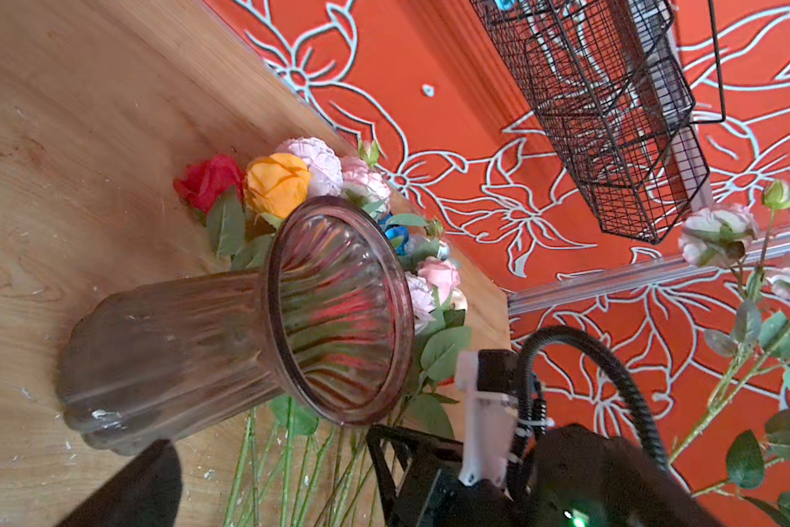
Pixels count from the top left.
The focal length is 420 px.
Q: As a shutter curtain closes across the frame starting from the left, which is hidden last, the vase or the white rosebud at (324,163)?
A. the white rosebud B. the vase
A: A
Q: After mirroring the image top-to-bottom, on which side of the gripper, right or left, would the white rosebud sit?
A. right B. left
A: B
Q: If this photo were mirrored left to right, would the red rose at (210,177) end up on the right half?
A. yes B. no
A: A
